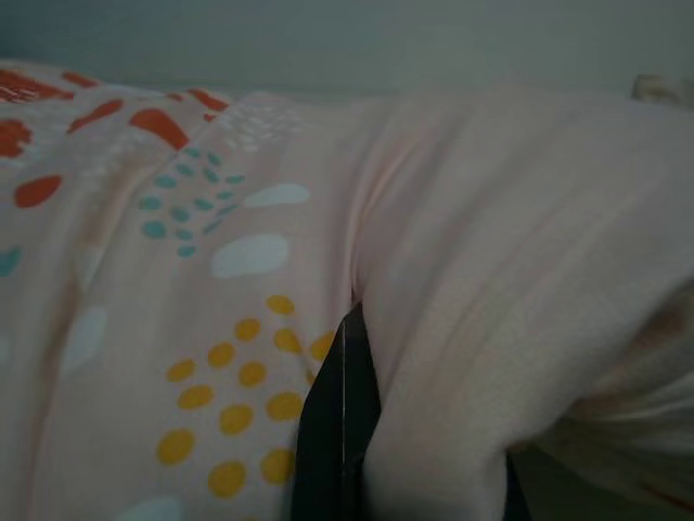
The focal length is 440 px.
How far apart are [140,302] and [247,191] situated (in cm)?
5.3

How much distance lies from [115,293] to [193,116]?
100 mm

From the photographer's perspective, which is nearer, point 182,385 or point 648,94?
point 182,385

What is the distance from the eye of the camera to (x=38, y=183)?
0.438ft

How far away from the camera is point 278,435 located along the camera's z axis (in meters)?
0.080

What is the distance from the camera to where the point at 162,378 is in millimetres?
90

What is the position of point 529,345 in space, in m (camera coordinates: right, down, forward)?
(0.026, 0.013, 0.063)

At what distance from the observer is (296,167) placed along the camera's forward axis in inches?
6.03

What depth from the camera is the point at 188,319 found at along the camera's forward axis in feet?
0.334

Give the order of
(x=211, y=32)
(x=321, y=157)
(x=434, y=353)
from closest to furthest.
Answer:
(x=434, y=353), (x=321, y=157), (x=211, y=32)

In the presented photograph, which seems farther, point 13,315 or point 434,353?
point 13,315

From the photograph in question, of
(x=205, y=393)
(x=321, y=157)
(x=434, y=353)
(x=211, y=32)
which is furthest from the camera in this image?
(x=211, y=32)

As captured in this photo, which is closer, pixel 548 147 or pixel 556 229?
pixel 556 229

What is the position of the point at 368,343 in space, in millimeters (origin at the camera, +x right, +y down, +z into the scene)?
(4, 17, 83)

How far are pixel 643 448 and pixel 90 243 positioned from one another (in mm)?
133

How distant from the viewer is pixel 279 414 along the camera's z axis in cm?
8.3

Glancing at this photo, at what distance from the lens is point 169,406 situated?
0.281ft

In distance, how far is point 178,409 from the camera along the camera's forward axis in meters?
0.085

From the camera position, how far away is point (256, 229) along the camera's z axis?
12.2 centimetres

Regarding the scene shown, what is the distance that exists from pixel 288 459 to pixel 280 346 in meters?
0.024

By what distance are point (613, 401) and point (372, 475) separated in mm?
42

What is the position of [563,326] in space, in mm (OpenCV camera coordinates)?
(32, 11, 65)

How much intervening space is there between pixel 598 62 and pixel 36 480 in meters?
1.077
